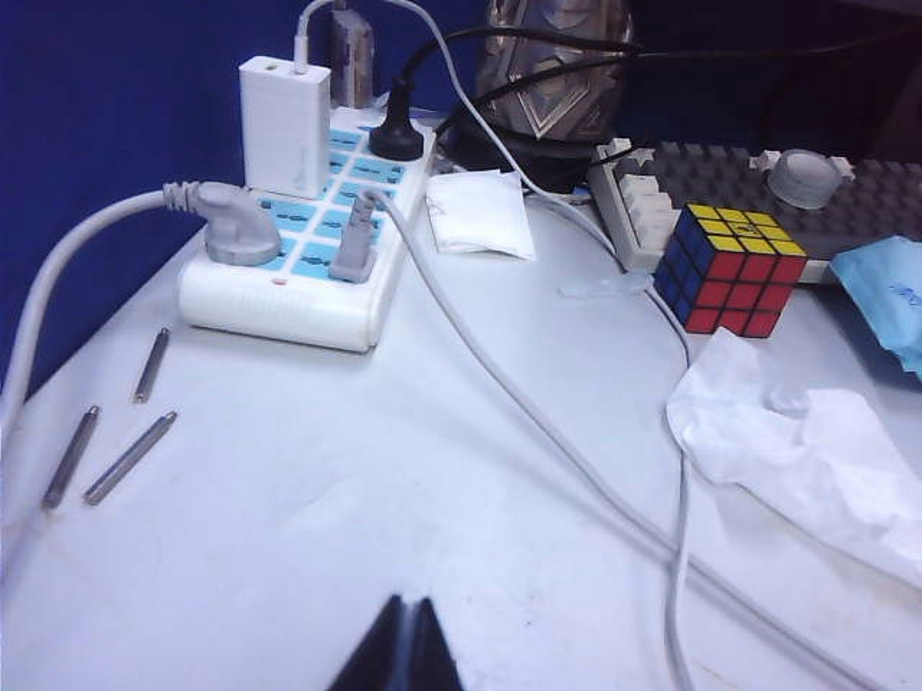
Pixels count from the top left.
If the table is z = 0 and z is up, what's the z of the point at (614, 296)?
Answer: 0.0in
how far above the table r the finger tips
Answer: 5.1in
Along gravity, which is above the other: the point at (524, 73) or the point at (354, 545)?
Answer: the point at (524, 73)
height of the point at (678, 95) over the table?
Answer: 2.4in
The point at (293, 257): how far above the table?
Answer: 1.4in
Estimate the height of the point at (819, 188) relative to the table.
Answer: 2.2in
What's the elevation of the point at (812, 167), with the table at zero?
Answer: 2.7in
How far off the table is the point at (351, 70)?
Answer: 1.7in
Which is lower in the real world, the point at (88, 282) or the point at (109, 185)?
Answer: the point at (88, 282)
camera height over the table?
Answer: 8.5in
